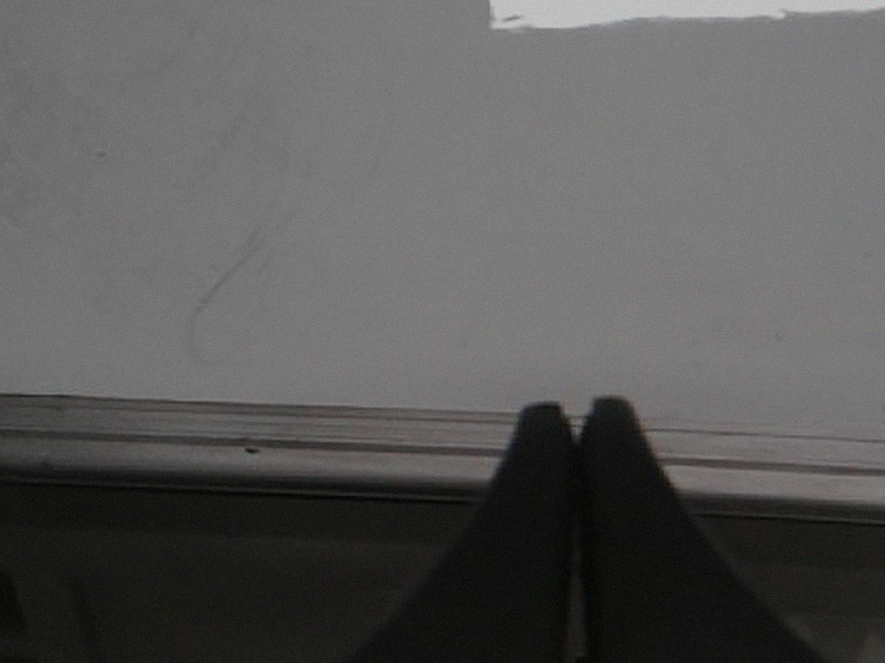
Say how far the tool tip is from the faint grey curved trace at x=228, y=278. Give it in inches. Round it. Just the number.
8
